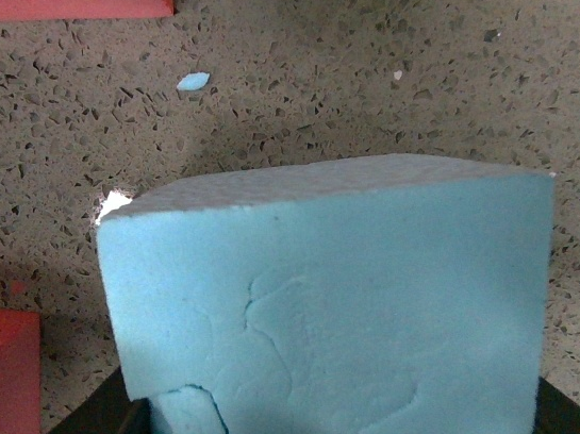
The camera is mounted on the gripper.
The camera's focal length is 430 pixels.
- Between the spot at (153, 409) and the spot at (71, 315), which is at greater depth?
- the spot at (71, 315)
- From this vantage point, how far off is the spot at (136, 106)? Report lengths in cm. No need to be exact.
- 11 cm
- What's the as-the-crow-flies distance from the spot at (153, 409) to the spot at (136, 106)? Report lengths in cm. No need to be exact.
- 7 cm
- Measure the spot at (315, 151) to the spot at (0, 247), straight line. Report lengths in cm. No need to be exact.
- 9 cm
- How far is the spot at (100, 77) located from the spot at (77, 259)? Report lengths in cm. No need to be exact.
- 5 cm
- Tell me the distance between the camera and the spot at (100, 77). Report lengths in cm. No need to be exact.
- 10 cm
